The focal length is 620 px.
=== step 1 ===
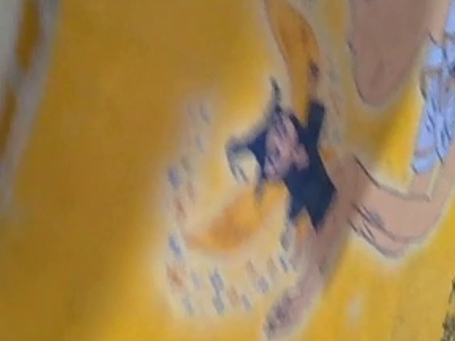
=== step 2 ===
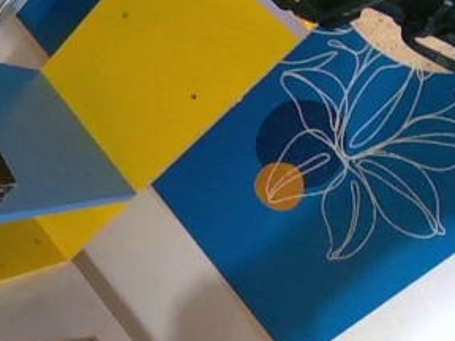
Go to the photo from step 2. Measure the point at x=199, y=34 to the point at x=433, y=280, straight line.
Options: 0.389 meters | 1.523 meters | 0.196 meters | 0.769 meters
0.389 meters

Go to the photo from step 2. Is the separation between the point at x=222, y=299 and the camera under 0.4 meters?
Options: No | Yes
No

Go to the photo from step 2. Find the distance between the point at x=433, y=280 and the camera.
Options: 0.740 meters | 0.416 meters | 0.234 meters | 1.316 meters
0.740 meters

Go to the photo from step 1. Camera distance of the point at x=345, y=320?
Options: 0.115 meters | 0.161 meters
0.115 meters

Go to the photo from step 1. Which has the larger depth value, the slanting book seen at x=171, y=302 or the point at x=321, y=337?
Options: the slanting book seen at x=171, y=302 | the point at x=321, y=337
the point at x=321, y=337

